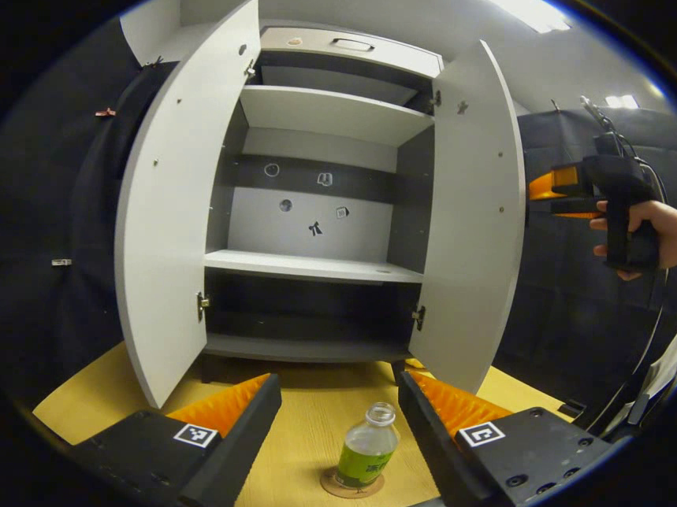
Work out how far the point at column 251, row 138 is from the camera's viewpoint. It's roughly 0.682 m from the lens.
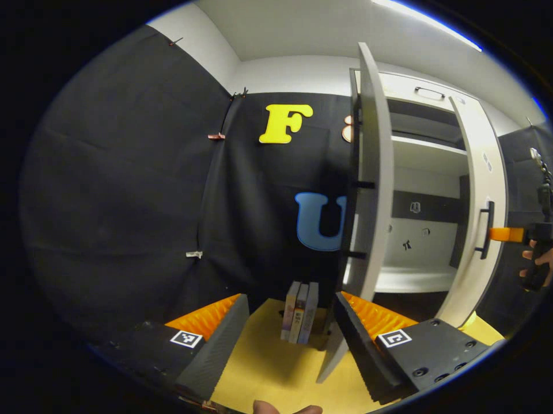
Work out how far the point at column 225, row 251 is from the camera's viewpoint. It's roughly 0.949 m from the lens.
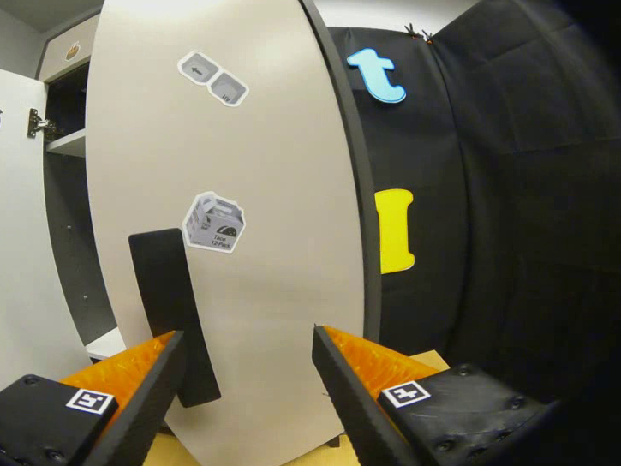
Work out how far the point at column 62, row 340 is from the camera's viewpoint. It's roughly 0.290 m from the lens.
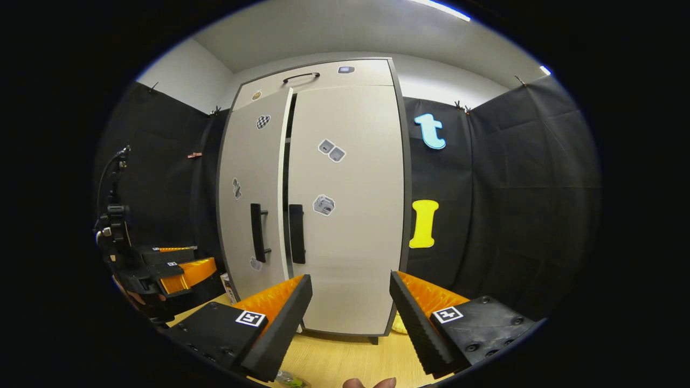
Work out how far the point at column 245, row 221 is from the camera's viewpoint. It's roughly 0.351 m from the lens.
